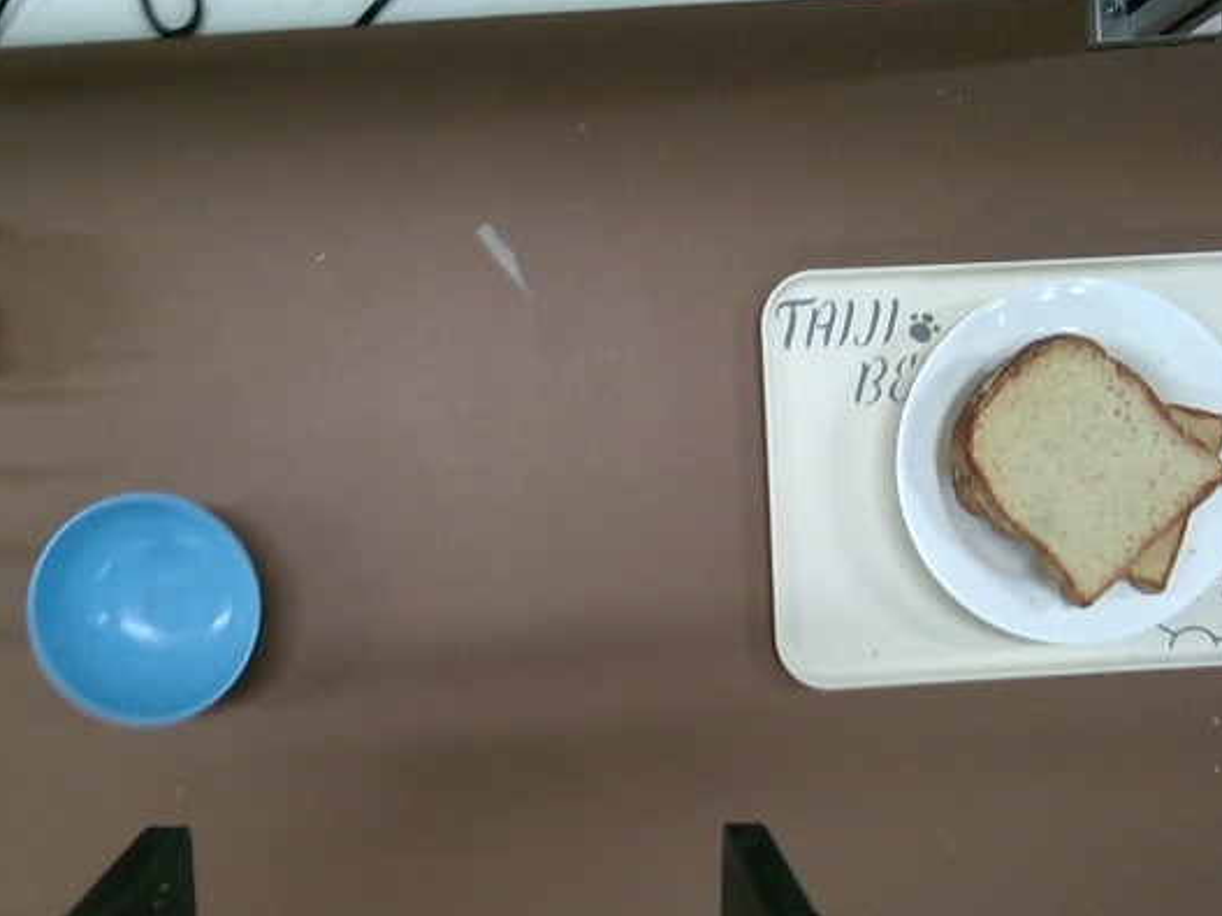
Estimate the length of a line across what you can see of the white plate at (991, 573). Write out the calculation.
Physical span ≈ 22.9 cm
Edge pixels: (1074, 279), (1074, 641)
Span in the image = 641 − 279 = 362 px
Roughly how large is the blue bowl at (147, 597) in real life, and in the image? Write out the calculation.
Physical span ≈ 13.6 cm
Edge pixels: (28, 609), (263, 609)
Span in the image = 263 − 28 = 235 px
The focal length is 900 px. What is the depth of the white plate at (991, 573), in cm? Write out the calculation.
Distance from the camera = focal length × physical span ÷ span in the image = 900 × 22.9 ÷ 362 = 56.9 cm
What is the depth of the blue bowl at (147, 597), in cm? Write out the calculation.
Distance from the camera = focal length × physical span ÷ span in the image = 900 × 13.6 ÷ 235 = 52.1 cm
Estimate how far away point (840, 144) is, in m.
0.571
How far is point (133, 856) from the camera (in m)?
0.137
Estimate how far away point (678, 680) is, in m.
0.575
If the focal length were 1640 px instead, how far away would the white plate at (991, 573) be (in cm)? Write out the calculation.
Distance from the camera = focal length × physical span ÷ span in the image = 1640 × 22.9 ÷ 362 = 103.7 cm
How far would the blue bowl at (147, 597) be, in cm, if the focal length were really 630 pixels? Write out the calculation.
Distance from the camera = focal length × physical span ÷ span in the image = 630 × 13.6 ÷ 235 = 36.5 cm
